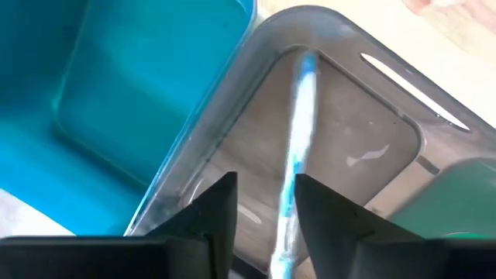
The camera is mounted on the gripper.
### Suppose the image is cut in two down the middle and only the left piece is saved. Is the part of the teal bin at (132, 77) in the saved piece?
yes

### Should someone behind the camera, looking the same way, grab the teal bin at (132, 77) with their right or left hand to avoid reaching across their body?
left

